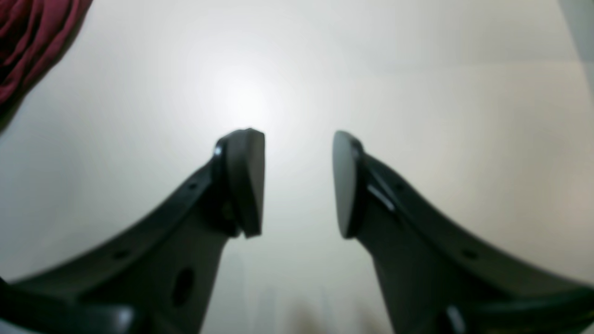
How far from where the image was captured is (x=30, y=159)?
0.21m

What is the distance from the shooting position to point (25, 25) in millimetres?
272

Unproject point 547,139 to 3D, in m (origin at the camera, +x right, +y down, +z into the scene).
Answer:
(0.211, -0.023, 0.212)

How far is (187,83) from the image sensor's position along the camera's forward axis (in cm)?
23.8

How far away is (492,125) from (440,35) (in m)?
0.11

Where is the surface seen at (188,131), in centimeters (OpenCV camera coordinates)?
(-9.5, -3.1, 22.0)

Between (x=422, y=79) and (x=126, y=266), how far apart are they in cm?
26.1

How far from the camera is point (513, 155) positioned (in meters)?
0.21

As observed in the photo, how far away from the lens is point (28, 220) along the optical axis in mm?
197

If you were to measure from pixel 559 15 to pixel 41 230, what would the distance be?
1.762 ft

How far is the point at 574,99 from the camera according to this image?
9.01 inches

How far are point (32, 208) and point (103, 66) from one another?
142 millimetres

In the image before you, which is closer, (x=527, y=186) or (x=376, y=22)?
(x=527, y=186)

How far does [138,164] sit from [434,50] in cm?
29.4

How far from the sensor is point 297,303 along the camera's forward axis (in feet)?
0.57

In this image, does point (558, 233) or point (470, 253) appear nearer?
point (470, 253)

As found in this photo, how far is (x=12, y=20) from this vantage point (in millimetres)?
267

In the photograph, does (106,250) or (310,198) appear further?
(310,198)

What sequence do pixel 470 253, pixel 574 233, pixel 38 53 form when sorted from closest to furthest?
1. pixel 470 253
2. pixel 574 233
3. pixel 38 53

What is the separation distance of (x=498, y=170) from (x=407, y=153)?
0.238 ft

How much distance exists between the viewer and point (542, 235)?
18.3 centimetres

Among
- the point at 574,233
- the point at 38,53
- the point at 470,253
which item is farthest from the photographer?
the point at 38,53

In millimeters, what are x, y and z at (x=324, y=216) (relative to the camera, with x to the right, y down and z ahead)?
(20, 37, 191)
